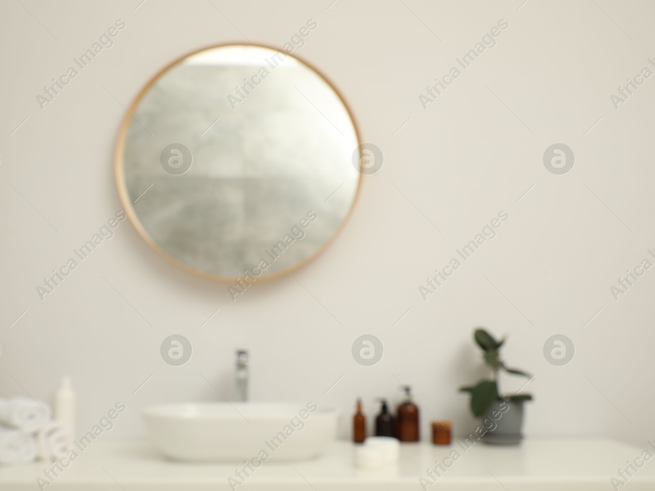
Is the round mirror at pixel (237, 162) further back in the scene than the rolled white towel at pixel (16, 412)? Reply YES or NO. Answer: YES
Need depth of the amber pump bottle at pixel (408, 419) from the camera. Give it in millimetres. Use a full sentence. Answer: The amber pump bottle at pixel (408, 419) has a depth from the camera of 1965 millimetres.
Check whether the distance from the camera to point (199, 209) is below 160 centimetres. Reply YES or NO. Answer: NO
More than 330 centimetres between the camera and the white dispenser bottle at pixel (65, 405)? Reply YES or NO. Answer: NO
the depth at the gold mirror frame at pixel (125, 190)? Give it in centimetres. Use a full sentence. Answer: The depth of the gold mirror frame at pixel (125, 190) is 207.4 centimetres.
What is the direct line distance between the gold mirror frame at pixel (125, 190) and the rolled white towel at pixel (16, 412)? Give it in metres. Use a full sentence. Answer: A string stretched from the gold mirror frame at pixel (125, 190) to the rolled white towel at pixel (16, 412) would measure 0.619 metres.
